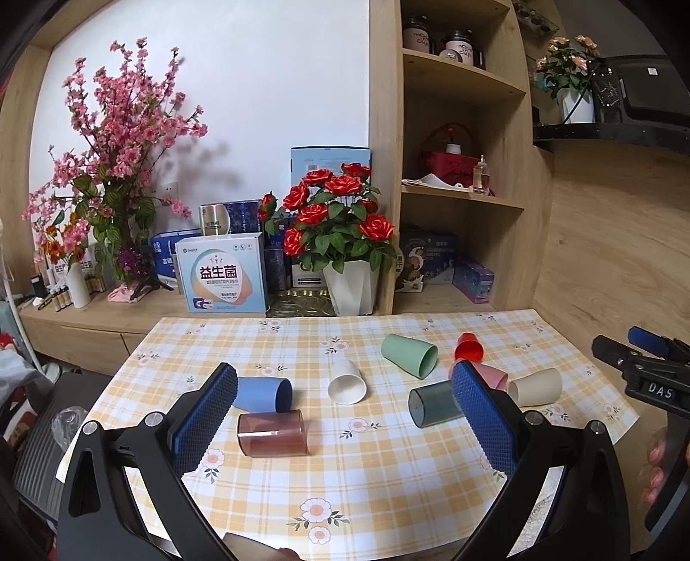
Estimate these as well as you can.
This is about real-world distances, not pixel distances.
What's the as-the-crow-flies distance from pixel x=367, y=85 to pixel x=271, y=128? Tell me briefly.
About 0.396 metres.
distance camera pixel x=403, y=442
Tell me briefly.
Estimated at 0.354 metres.
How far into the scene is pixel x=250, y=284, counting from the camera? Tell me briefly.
Approximately 0.756 metres.
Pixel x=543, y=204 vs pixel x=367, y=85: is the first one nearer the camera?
yes
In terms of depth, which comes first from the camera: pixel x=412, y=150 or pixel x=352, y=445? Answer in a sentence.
Pixel x=352, y=445 is closer to the camera.
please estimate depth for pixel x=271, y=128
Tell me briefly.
About 0.829 metres.
